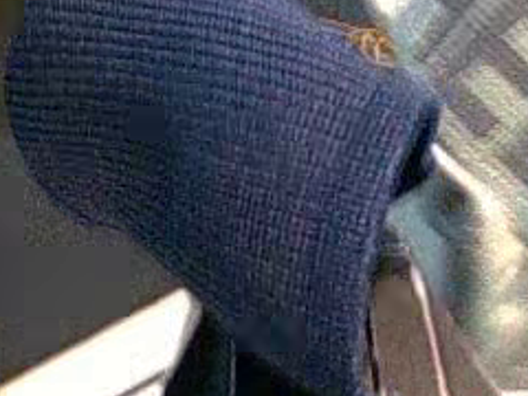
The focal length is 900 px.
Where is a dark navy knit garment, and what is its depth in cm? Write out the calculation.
Pixel: (194, 115)
Endpoints: (178, 276), (428, 92)
Size in the image = sqrt((428 - 178)^2 + (276 - 92)^2) = 310 px
Real size ≈ 2.7 cm
Depth = focal length * real size / size in the image = 900 * 2.7 / 310 = 7.8 cm
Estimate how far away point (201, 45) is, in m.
0.079
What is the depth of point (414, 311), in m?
0.083
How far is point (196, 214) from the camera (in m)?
0.077
